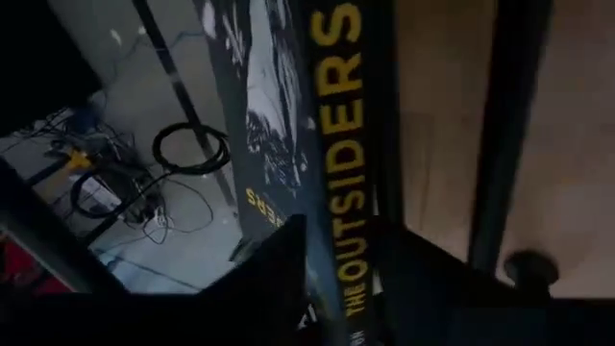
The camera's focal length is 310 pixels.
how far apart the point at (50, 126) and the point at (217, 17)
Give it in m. Approximately 2.172 meters.
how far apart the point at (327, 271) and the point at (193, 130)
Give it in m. Approximately 1.421 meters.
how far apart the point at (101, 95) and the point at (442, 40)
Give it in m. Approximately 1.924 meters.
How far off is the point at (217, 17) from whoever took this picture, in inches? It's 5.6 inches away.
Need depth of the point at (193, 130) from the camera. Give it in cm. It's about 140.6 centimeters away.
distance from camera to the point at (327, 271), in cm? Looks like 11.0 centimeters.
